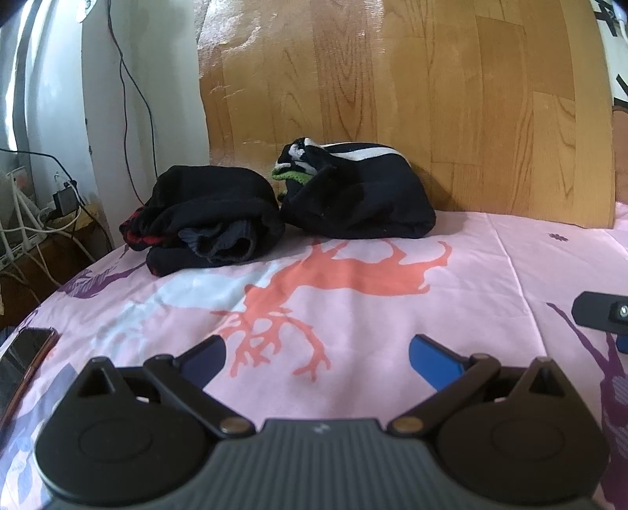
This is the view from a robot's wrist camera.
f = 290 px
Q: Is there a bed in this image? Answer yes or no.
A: yes
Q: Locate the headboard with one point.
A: (432, 97)
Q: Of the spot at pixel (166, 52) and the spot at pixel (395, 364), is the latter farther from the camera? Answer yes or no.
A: no
